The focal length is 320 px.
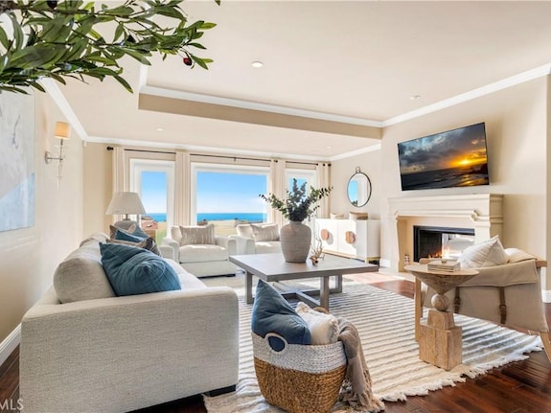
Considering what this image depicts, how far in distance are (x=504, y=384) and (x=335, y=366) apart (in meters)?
1.15

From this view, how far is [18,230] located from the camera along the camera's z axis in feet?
7.77

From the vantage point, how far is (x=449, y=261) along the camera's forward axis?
2.26m

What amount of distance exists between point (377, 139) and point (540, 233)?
8.94 ft

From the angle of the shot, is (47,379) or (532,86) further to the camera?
(532,86)

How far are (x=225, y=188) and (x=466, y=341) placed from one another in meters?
5.37

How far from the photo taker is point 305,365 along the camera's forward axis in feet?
5.00

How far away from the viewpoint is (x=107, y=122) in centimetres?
452

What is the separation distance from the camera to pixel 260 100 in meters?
4.45

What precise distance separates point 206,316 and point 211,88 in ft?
10.4

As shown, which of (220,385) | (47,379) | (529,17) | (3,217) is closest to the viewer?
(47,379)

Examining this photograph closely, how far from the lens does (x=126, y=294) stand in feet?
5.22

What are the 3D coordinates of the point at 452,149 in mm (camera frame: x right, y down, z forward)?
(2342, -762, 4279)

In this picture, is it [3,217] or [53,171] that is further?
[53,171]

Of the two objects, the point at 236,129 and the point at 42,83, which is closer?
the point at 42,83

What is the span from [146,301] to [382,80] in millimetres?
3534

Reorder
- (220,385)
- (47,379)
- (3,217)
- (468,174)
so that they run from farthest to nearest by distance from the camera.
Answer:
1. (468,174)
2. (3,217)
3. (220,385)
4. (47,379)

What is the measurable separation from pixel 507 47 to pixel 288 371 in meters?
3.51

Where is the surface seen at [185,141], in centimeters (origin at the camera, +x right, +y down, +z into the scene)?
(-169, -122, 587)

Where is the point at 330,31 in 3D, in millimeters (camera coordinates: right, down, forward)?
(464, -1503, 2734)

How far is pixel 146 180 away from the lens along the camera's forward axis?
6188 mm

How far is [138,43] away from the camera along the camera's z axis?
673 millimetres

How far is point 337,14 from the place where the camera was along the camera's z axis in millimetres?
2514
